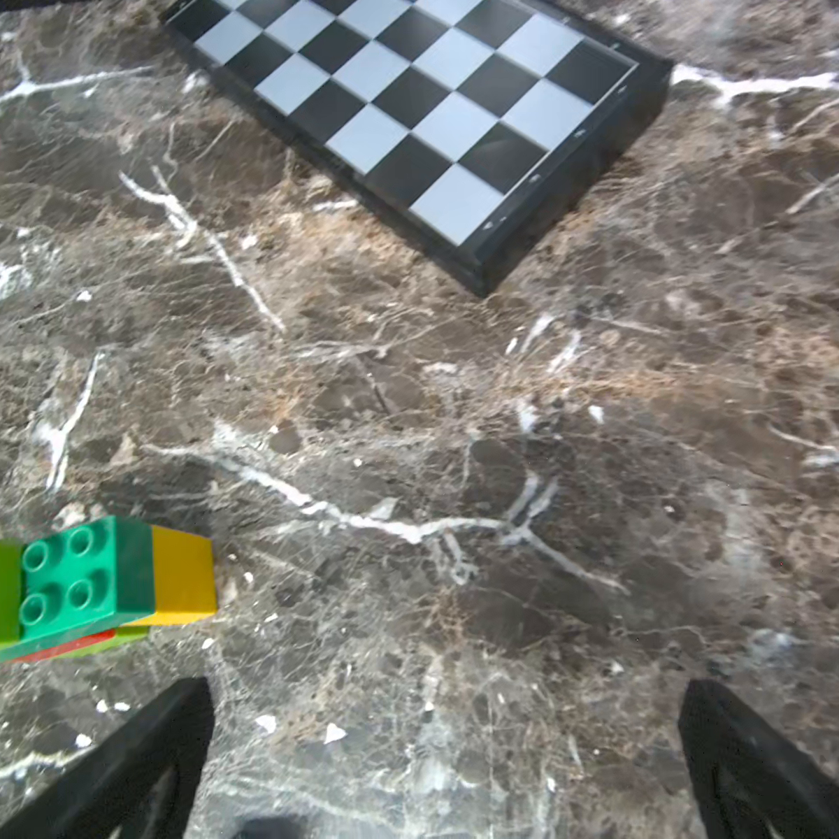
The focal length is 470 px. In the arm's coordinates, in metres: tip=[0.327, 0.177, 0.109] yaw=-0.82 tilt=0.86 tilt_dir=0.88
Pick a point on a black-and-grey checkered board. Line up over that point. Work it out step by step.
Black-and-grey checkered board: at (433, 110)
Spot straight below the gripper: (482, 669)
Offset right in the picture ≈ -0.016 m
Offset up in the picture ≈ 0.244 m
Picture right, in the arm's axes = (cos(yaw), sin(yaw)) = (cos(-0.82), sin(-0.82)) = (0.682, -0.731)
Picture up, in the arm's axes = (-sin(yaw), cos(yaw)) = (0.731, 0.682)
Move = offset right · picture right + offset up · picture up = -0.016 · (0.682, -0.731) + 0.244 · (0.731, 0.682) = (0.167, 0.178) m
New position = tip + move = (0.327, 0.177) + (0.167, 0.178) = (0.494, 0.355) m
Distance to move = √(0.167² + 0.178²) = 0.244 m
Already lined up (within 0.02 m)? 0.244 ≥ 0.02, so no
